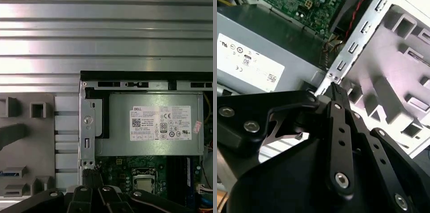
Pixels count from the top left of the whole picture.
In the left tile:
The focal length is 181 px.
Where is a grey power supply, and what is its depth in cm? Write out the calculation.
Location: (149, 131)
Endpoints: (149, 92), (149, 155)
Size in pixels = 155 - 92 = 63 px
Real size ≈ 7.7 cm
Depth = focal length · real size / size in pixels = 181 · 7.7 / 63 = 22.1 cm
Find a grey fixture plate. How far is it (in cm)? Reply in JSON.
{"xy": [26, 154], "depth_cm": 36.6}
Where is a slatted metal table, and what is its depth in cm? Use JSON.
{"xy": [72, 40], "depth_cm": 38.1}
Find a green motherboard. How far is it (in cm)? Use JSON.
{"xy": [117, 165], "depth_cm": 35.8}
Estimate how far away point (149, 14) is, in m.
0.39
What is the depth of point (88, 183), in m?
0.13
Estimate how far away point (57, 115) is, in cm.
37.6
